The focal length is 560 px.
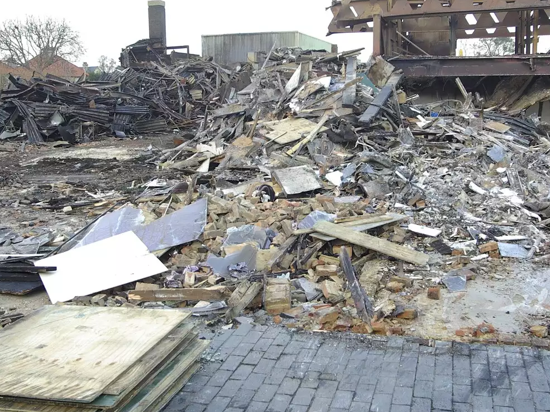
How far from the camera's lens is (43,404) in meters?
3.14

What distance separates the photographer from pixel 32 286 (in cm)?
590

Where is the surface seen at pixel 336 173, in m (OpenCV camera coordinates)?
(0.98, -0.52, 8.87)

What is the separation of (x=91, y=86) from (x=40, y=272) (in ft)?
64.1

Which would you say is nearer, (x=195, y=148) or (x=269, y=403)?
(x=269, y=403)

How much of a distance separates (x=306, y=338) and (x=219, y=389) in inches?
38.2

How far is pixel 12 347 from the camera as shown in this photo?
3868mm

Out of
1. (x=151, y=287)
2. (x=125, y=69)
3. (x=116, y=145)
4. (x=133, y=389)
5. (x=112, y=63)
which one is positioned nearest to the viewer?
(x=133, y=389)

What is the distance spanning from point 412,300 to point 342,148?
17.3 ft

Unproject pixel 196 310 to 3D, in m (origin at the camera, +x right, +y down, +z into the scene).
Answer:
(-0.70, 0.94, 5.07)

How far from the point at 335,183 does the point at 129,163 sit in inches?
308

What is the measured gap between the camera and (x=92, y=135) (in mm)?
20839

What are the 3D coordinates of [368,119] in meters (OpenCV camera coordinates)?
(1.77, -1.65, 10.48)

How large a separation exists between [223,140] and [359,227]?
21.6ft

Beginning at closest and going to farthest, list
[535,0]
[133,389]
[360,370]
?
[133,389] → [360,370] → [535,0]

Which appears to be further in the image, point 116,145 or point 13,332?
point 116,145

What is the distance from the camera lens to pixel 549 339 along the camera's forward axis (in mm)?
4400

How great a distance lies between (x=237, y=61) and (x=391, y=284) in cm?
2770

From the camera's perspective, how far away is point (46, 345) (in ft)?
12.6

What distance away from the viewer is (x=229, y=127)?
13.2m

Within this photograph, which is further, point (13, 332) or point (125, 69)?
point (125, 69)

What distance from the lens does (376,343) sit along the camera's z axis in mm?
4441

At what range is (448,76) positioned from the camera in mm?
13515
